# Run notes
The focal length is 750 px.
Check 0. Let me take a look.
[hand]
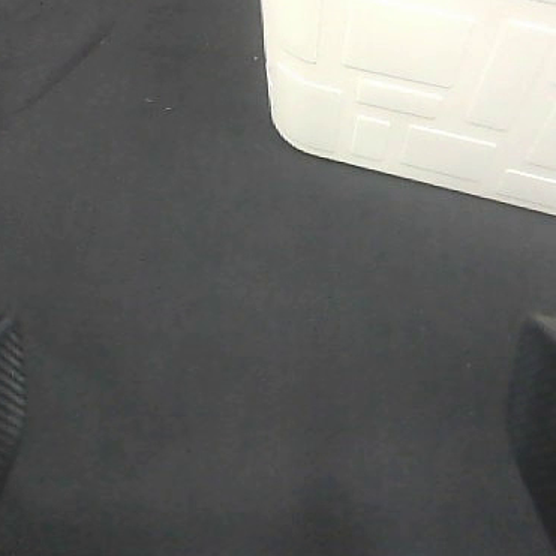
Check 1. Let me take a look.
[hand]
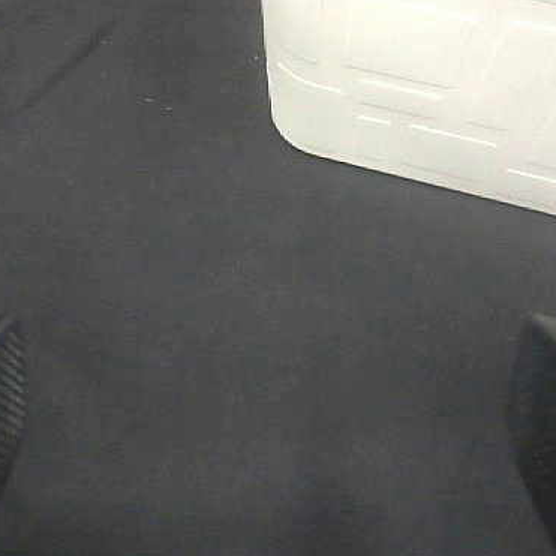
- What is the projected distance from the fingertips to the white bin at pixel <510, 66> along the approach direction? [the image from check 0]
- 182 mm
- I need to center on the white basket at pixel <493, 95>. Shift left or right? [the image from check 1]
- right
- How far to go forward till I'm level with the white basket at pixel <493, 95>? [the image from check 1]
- 195 mm
